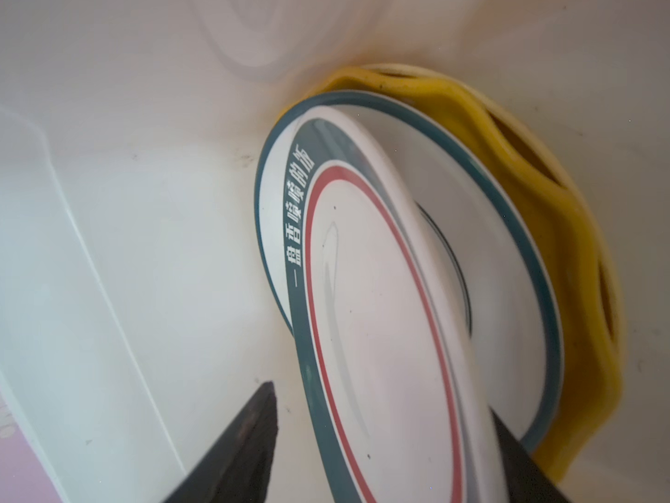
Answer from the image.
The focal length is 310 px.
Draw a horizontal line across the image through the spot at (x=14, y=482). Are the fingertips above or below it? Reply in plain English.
The fingertips appear above the spot at (x=14, y=482) in the image.

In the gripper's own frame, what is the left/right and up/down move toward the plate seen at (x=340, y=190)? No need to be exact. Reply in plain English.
Lining the jaws up with the plate seen at (x=340, y=190) requires a translation of 0.01 metres to the left and 0.04 metres up.

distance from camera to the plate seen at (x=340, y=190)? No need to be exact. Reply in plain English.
The distance from the camera to the plate seen at (x=340, y=190) is 0.12 metres.

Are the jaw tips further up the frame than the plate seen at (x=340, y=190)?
No.

